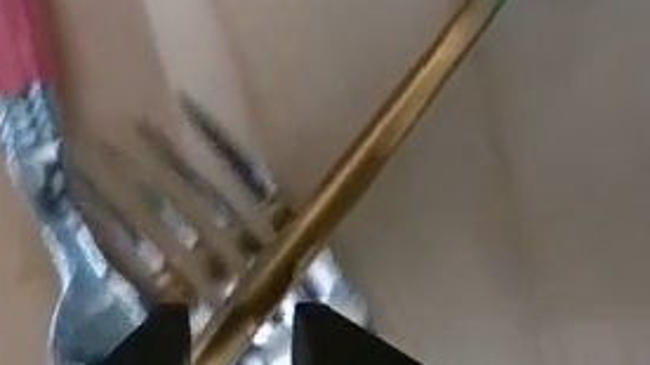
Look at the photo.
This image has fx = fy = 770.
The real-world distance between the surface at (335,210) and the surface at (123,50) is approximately 4 cm.
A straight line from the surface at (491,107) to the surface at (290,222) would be 3 cm long.
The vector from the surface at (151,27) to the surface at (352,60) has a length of 3 cm.
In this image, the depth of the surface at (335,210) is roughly 12 cm.
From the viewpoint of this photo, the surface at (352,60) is 12 cm away.
